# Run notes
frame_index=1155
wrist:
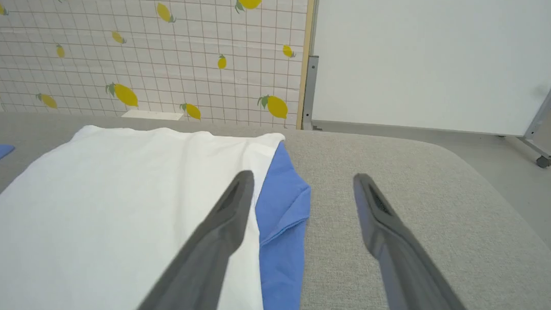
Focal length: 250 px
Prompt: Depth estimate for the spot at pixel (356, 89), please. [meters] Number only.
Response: 1.077

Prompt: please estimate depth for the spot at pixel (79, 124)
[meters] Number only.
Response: 0.482

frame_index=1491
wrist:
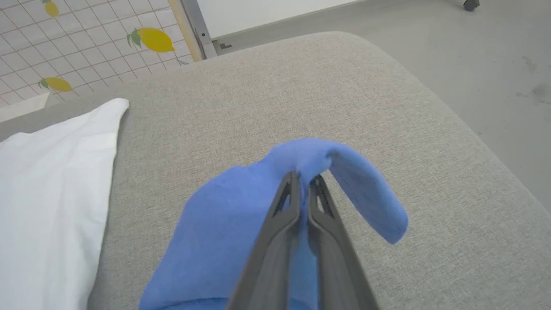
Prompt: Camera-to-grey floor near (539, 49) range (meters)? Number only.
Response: 0.806

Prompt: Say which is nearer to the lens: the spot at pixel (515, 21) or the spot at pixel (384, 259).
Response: spot at pixel (384, 259)

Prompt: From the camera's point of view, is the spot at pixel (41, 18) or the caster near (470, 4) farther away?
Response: caster near (470, 4)

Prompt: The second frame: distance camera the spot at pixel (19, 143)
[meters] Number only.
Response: 0.304

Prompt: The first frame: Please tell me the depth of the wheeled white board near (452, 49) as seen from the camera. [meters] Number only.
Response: 0.960

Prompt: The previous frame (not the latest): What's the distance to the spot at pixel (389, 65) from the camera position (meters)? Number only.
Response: 1.012

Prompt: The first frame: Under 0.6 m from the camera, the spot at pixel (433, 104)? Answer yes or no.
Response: no

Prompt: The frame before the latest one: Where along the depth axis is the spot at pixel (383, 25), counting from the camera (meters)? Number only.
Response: 0.934

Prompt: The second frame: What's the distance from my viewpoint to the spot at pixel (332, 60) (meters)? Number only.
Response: 0.350

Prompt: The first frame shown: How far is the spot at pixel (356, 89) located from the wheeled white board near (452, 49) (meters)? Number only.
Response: 0.407

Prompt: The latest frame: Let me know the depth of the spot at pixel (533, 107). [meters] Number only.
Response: 0.664

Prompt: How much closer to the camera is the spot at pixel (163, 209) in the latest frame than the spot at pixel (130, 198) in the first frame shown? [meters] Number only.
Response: 0.083

